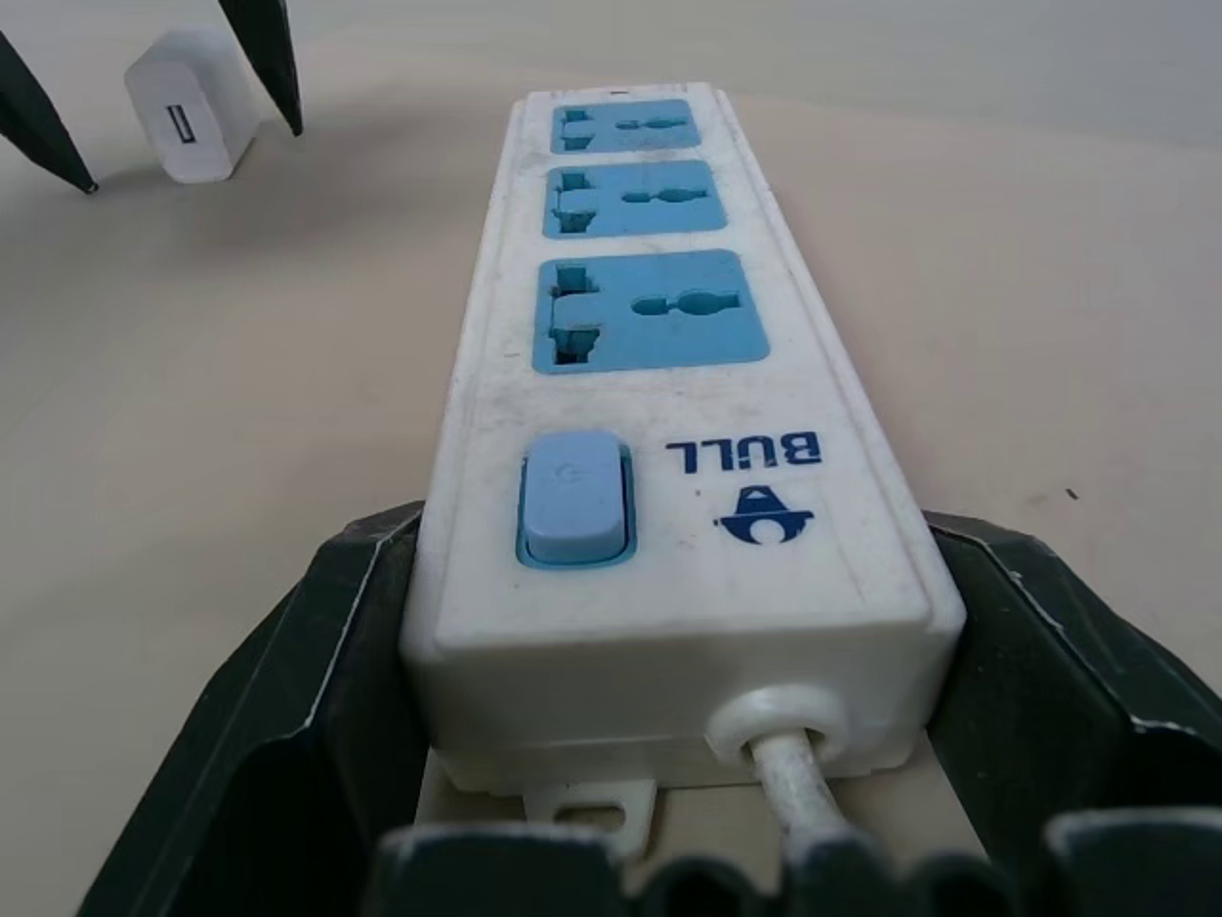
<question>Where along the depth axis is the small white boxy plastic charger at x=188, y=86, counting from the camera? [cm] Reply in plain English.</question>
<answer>The camera is 23 centimetres from the small white boxy plastic charger at x=188, y=86.</answer>
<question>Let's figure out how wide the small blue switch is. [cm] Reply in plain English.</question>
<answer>That'd be about 1 centimetre.</answer>
